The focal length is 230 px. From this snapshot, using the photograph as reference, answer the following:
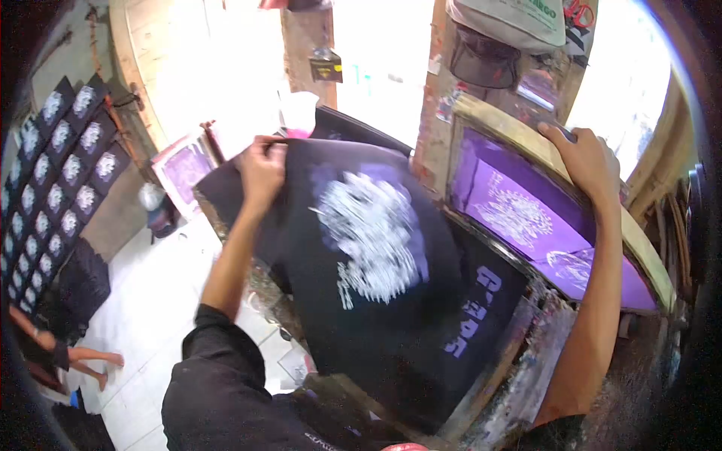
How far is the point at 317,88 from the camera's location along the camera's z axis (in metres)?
0.901

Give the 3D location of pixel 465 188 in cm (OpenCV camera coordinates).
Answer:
(24.2, -7.6, 45.3)

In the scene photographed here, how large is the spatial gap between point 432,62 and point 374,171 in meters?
0.407

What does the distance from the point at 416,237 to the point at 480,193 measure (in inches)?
6.46

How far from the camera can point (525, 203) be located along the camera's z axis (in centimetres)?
31.0

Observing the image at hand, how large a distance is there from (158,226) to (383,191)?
5.643 feet

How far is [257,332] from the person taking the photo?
988 mm

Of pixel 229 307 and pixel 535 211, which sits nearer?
pixel 535 211

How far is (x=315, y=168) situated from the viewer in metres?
0.434

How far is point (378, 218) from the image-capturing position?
437mm

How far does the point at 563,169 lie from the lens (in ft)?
0.634

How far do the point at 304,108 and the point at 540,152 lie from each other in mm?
812

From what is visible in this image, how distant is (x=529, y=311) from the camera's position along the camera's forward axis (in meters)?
0.490

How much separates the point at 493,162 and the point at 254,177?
1.286ft

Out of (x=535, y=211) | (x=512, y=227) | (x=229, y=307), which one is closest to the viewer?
(x=535, y=211)

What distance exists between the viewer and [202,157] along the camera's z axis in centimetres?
132.9

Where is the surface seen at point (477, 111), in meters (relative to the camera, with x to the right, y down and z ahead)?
(0.167, -0.151, 0.251)

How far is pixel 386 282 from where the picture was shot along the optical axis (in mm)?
444

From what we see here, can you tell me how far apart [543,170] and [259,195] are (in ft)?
1.421

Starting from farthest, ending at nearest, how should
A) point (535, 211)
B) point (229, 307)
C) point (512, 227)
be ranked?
point (512, 227) → point (229, 307) → point (535, 211)

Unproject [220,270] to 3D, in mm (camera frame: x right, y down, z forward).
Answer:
(-226, 80, 344)
